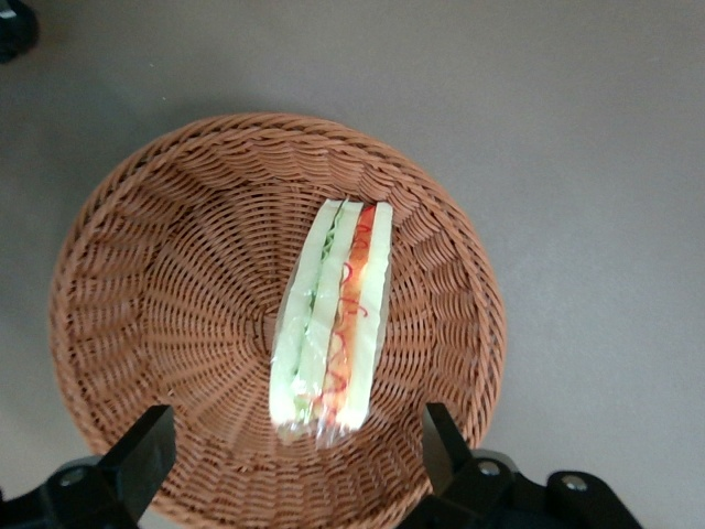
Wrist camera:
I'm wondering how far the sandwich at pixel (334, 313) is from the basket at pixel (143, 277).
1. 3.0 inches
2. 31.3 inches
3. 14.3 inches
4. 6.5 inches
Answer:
4
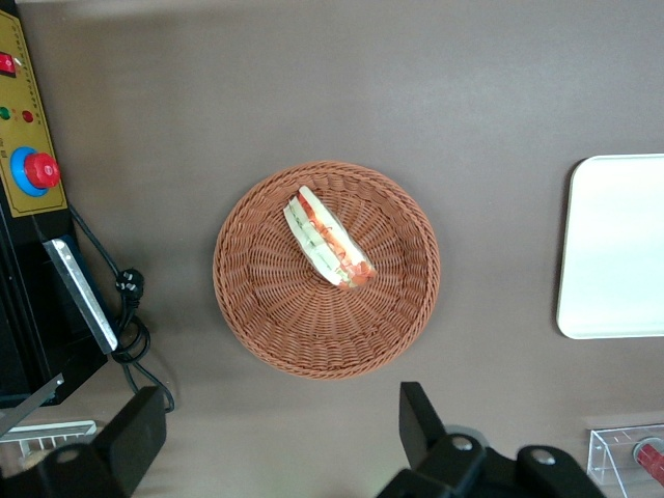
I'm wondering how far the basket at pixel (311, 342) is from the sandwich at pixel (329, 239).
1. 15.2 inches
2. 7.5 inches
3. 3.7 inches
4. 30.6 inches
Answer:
2
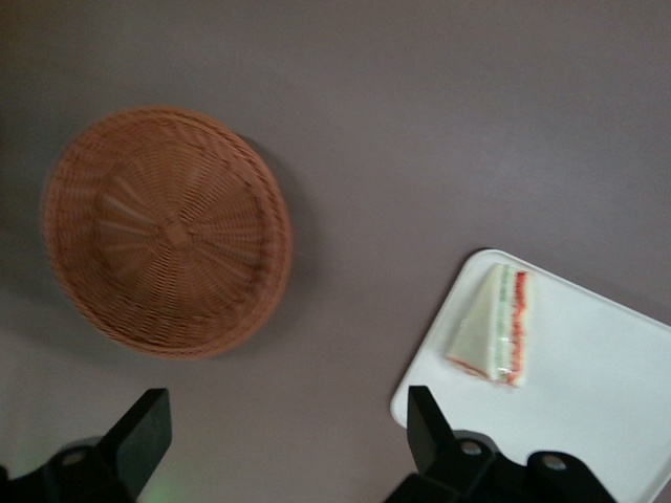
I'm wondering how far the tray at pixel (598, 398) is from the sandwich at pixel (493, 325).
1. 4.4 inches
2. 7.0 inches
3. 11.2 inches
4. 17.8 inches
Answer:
2
